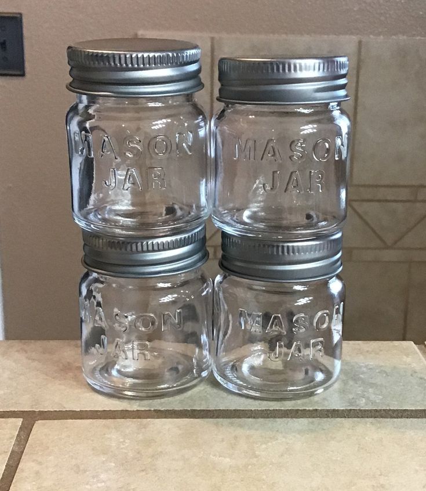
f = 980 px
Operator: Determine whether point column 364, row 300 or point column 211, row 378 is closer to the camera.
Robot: Point column 211, row 378.
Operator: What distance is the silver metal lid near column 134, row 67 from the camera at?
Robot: 34.1 centimeters.
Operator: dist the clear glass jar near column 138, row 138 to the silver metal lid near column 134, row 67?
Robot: 3.8 centimeters.
